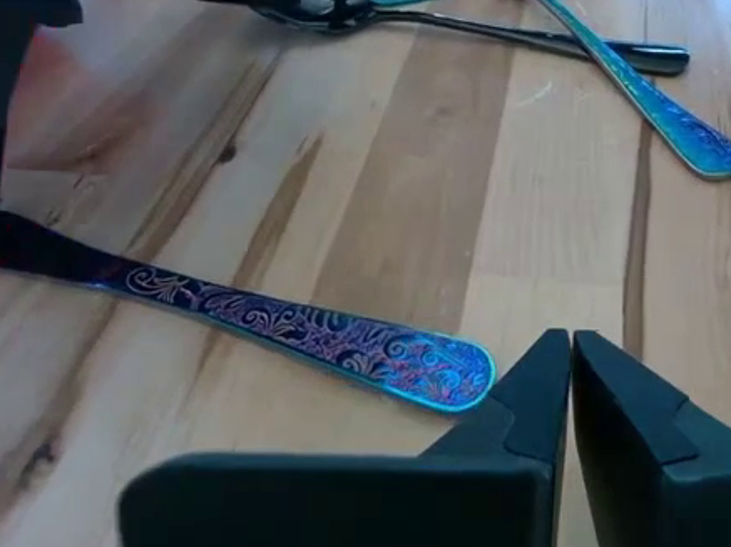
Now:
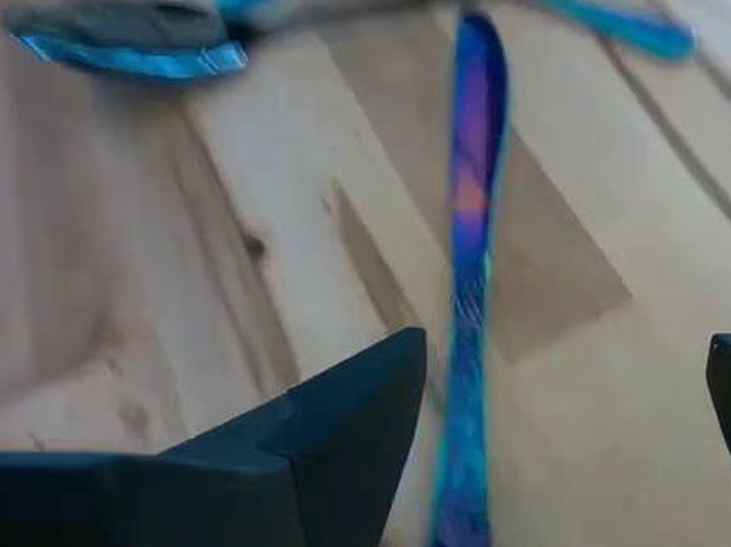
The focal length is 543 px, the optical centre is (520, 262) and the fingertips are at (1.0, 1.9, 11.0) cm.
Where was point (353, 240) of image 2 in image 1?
[290, 179]
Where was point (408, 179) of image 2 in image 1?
[372, 159]
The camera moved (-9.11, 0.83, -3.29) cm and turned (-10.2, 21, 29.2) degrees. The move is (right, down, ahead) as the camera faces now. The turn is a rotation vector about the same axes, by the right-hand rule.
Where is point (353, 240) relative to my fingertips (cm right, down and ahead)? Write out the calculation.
Same point in image 1: (290, 179)
Lens distortion: small
With the camera's turn undone = (290, 179) rotated by (10.2, -21, -29.2) degrees = (-52, 267)
Shift in x = -52 - 353 = -405 px
Pixels from centre = -52 - 520 = -572 px
Depth = (focal length * move right - pixels from centre * move ahead) / shift = (543 * (-9.11) - (-572) * (-3.29)) / (-405) = (-4946.73 - 1881.88) / (-405) = -6828.61 / (-405) = 16.9 cm
Right of the camera = (x - centre x) * depth / focal length = (353 - 520) * 16.9 / 543 = -5.2 cm
Down from the camera = (y - centre y) * depth / focal length = (240 - 262) * 16.9 / 543 = -0.7 cm
From the fingertips = (right, down, depth) - fingertips = (-5.2, -0.7, 16.9) - (1.0, 1.9, 11.0) = (-6.2, -2.6, 5.9) cm
Between the fingers? no
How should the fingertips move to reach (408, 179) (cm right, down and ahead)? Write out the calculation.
Same point in image 1: (372, 159)
Lens distortion: small
With the camera's turn undone = (372, 159) rotated by (10.2, -21, -29.2) degrees = (46, 193)
Shift in x = 46 - 408 = -362 px
Pixels from centre = 46 - 520 = -474 px
Depth = (focal length * move right - pixels from centre * move ahead) / shift = (543 * (-9.11) - (-474) * (-3.29)) / (-362) = (-4946.73 - 1559.46) / (-362) = -6506.19 / (-362) = 18.0 cm
Right of the camera = (x - centre x) * depth / focal length = (408 - 520) * 18.0 / 543 = -3.7 cm
Down from the camera = (y - centre y) * depth / focal length = (179 - 262) * 18.0 / 543 = -2.8 cm
From the fingertips = (right, down, depth) - fingertips = (-3.7, -2.8, 18.0) - (1.0, 1.9, 11.0) = (-4.7, -4.7, 7.0) cm
Between the fingers? no
